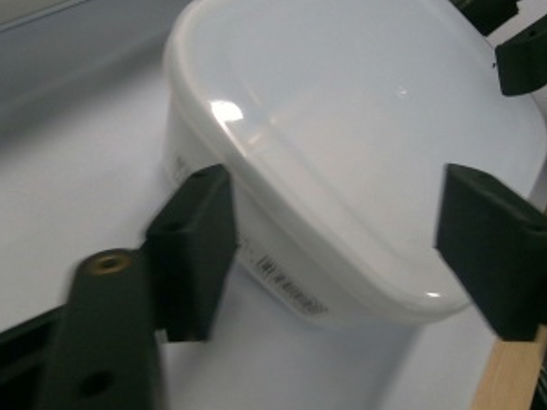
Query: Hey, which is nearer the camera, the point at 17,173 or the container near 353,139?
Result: The container near 353,139
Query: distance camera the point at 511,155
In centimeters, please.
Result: 13.0 cm
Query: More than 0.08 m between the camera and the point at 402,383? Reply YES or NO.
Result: YES
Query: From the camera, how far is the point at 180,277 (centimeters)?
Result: 7.1 cm
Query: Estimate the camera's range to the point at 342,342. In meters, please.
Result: 0.152 m
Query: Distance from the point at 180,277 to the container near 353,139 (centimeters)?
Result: 6.3 cm
